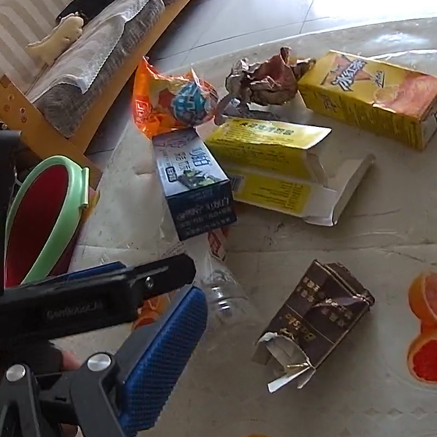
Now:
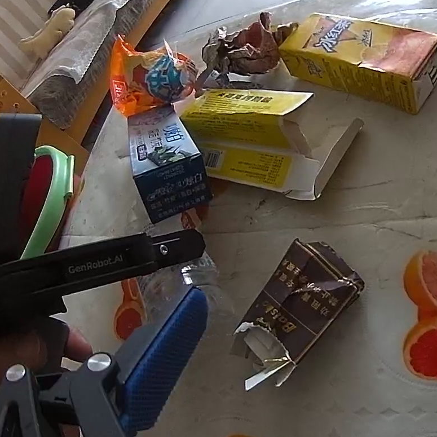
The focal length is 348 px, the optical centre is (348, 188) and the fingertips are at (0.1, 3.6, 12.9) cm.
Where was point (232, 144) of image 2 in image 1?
[254, 170]
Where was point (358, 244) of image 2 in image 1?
[368, 265]
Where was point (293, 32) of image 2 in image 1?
[311, 68]
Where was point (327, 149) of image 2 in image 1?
[344, 180]
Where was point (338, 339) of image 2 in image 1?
[350, 349]
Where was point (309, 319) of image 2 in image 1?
[328, 330]
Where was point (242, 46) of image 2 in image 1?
[263, 78]
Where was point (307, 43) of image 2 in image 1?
[325, 80]
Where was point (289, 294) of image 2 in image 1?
[310, 308]
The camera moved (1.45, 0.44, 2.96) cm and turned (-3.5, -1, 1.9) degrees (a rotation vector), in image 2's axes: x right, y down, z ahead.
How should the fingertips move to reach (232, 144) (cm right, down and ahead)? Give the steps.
Match in image 1: (254, 170)
Lens distortion: too large to triangulate
Estimated depth ≈ 25.6 cm
Right of the camera ≈ -8.9 cm
Down from the camera ≈ -3.4 cm
From the fingertips = (right, down, depth) - fingertips = (-8.9, -3.4, 25.6) - (0.1, 3.6, 12.9) = (-9.0, -7.0, 12.7) cm
If I closed now, would that point be between the fingertips? no
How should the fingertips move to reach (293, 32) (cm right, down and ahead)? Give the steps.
Match in image 1: (311, 68)
Lens distortion: too large to triangulate
Estimated depth ≈ 28.6 cm
Right of the camera ≈ -4.9 cm
Down from the camera ≈ -13.9 cm
From the fingertips = (right, down, depth) - fingertips = (-4.9, -13.9, 28.6) - (0.1, 3.6, 12.9) = (-5.0, -17.5, 15.7) cm
If I closed now, would that point be between the fingertips? no
